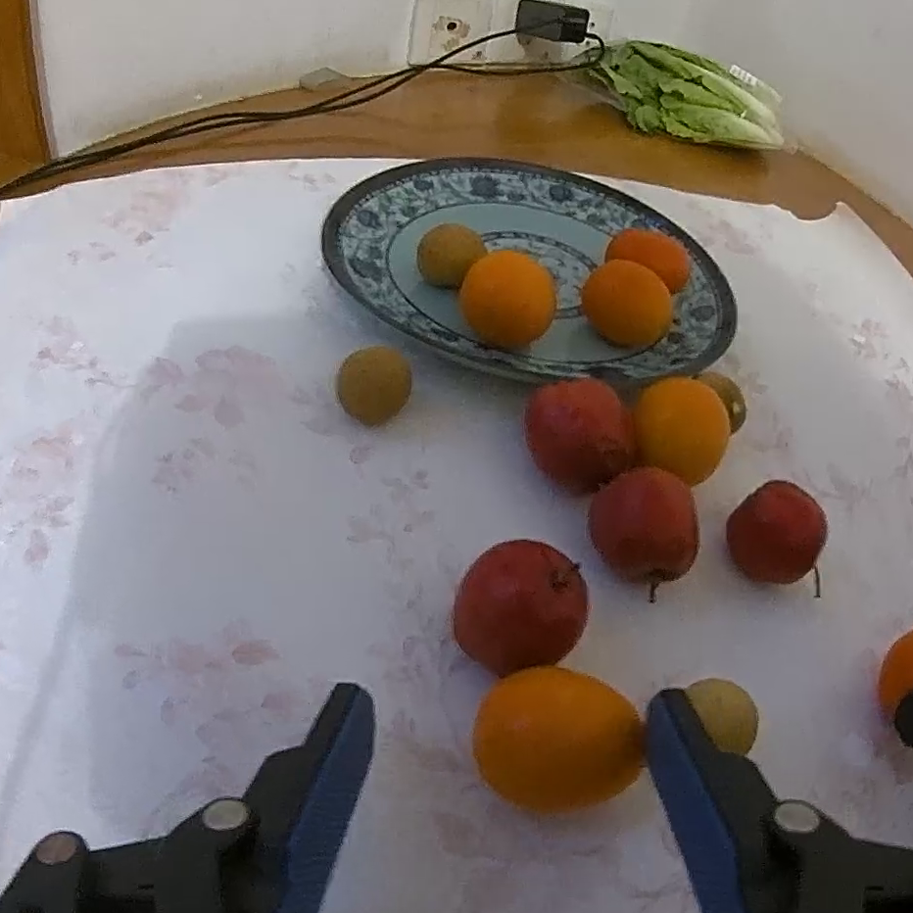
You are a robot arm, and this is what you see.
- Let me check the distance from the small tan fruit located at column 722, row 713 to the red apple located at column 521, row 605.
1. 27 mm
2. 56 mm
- 2. 56 mm
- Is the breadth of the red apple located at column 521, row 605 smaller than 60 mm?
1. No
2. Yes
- 2. Yes
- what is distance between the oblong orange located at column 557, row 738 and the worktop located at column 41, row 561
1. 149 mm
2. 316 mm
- 1. 149 mm
